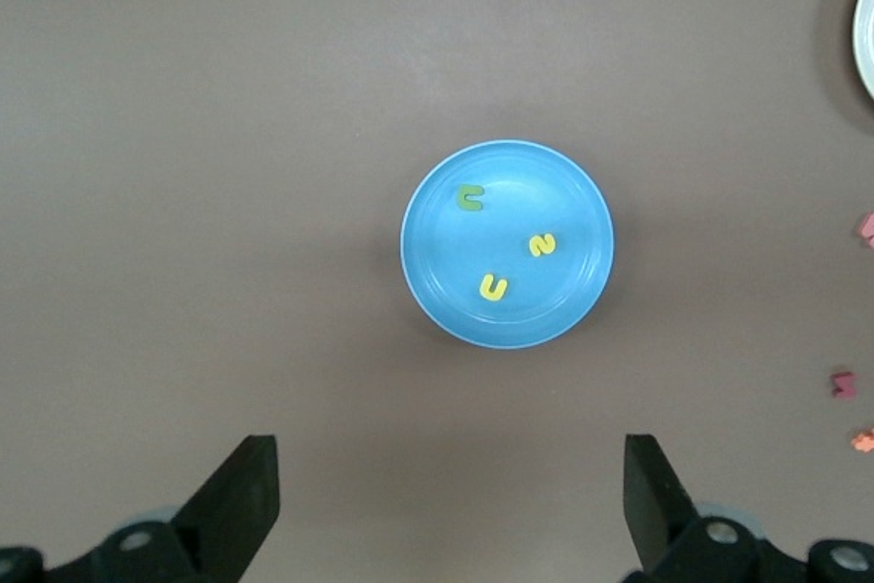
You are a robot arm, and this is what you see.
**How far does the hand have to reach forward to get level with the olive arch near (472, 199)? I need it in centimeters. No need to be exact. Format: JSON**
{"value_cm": 40}

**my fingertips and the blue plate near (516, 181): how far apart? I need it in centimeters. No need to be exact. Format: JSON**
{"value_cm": 40}

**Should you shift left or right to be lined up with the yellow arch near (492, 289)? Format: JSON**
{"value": "right"}

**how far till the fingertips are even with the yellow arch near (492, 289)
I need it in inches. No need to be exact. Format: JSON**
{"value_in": 16}

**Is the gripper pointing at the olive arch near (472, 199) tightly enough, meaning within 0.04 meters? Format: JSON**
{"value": false}

